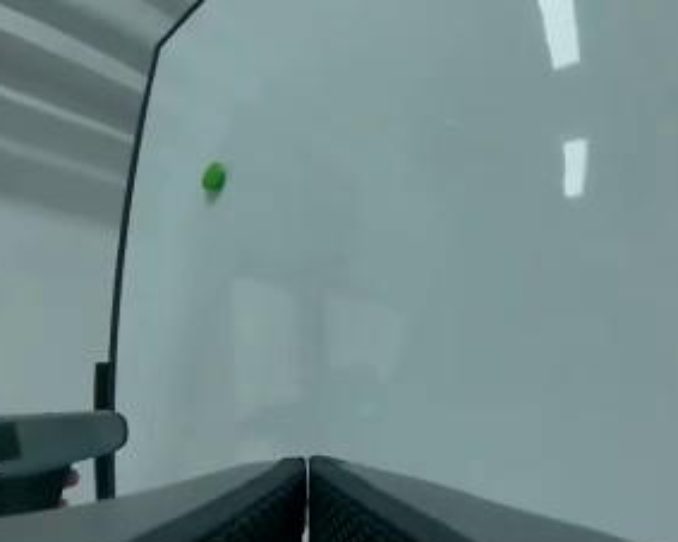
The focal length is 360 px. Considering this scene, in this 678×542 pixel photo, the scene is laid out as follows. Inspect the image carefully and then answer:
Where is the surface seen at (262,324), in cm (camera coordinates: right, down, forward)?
(-5.7, 4.1, 26.5)

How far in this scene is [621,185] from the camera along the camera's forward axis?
0.147m

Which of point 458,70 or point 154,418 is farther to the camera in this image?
point 154,418

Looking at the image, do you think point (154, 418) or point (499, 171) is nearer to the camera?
point (499, 171)

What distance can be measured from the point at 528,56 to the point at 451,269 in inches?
5.30

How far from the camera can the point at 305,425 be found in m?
0.224

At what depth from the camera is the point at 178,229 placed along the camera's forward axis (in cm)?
37.1

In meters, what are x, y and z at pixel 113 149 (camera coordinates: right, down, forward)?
(-0.761, -0.417, 1.068)

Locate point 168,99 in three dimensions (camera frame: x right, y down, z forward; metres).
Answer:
(-0.250, -0.258, 0.477)

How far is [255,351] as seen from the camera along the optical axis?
0.867ft

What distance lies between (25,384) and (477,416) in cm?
105.1

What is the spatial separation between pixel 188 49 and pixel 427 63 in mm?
443

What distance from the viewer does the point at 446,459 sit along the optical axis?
0.558ft

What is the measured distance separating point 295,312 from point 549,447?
0.171 m

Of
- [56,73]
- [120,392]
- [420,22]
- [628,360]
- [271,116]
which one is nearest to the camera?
[628,360]

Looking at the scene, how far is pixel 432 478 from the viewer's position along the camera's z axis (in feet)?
0.563

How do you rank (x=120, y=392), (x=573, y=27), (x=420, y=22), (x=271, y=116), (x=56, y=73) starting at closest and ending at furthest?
(x=573, y=27)
(x=420, y=22)
(x=271, y=116)
(x=120, y=392)
(x=56, y=73)

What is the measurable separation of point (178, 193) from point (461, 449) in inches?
14.83

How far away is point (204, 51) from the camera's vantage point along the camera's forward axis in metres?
0.442

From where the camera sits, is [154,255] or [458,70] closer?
[458,70]

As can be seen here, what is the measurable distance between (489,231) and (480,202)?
17 mm

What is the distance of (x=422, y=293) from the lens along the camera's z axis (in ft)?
0.649

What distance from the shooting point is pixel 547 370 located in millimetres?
153
